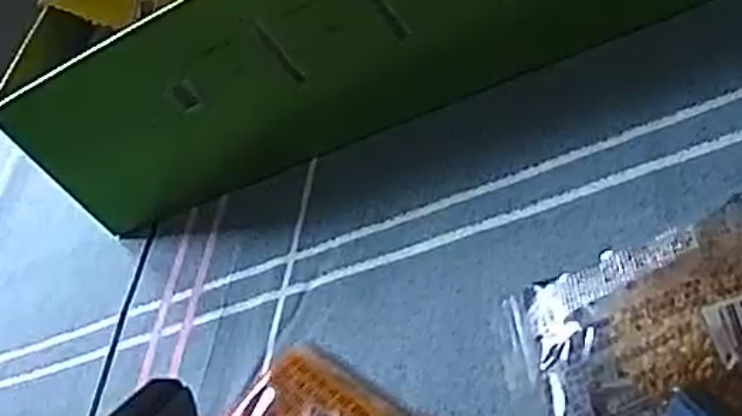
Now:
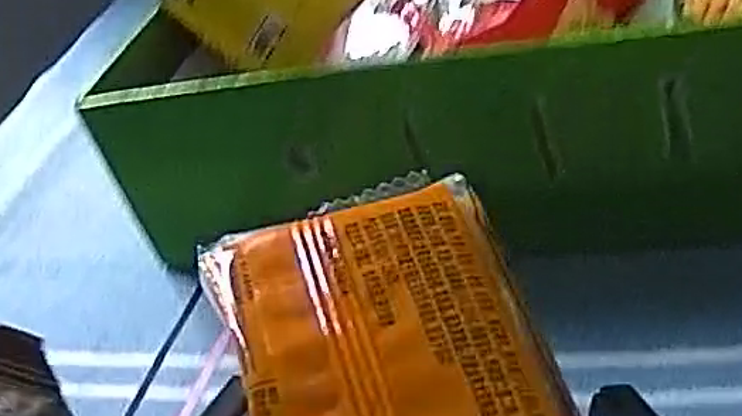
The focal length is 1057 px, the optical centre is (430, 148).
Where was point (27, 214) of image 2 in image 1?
[0, 234]
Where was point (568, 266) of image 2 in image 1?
[449, 117]
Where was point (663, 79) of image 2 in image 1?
out of view
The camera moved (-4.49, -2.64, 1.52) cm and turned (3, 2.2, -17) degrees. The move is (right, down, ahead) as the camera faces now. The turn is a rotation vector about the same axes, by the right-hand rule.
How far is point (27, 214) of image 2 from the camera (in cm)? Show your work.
Match in image 1: (0, 234)
Lens distortion: too large to triangulate
Depth ~ 40.9 cm
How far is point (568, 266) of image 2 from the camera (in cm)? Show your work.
Match in image 1: (449, 117)
Lens distortion: small
Corrected for the turn = (449, 117) rotated by (-3, -2.2, 17) degrees = (409, 172)
Parallax in x = 409 - 568 = -159 px
Pixels from centre = 409 - 430 = -21 px
Depth = (focal length * move right - pixels from centre * move ahead) / parallax = (1057 * (-4.49) - (-21) * 1.52) / (-159) = (-4745.93 - (-31.92)) / (-159) = -4714.01 / (-159) = 29.6 cm
